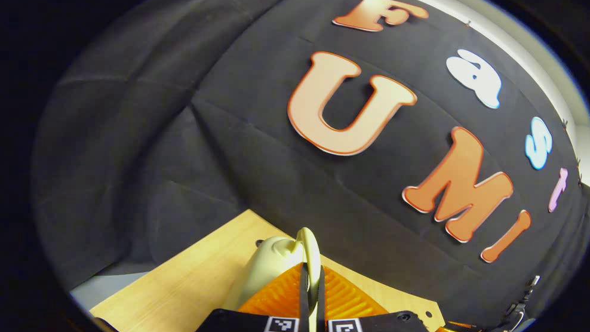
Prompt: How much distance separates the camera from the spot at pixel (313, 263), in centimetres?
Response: 11.2 centimetres

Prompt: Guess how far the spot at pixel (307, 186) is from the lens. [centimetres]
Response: 58.5 centimetres

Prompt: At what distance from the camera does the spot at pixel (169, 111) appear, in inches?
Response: 21.4 inches

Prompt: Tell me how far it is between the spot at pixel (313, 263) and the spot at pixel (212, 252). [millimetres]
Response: 463 millimetres

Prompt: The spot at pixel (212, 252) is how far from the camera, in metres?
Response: 0.451 metres

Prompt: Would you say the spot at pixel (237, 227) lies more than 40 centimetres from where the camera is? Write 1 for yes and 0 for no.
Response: 1

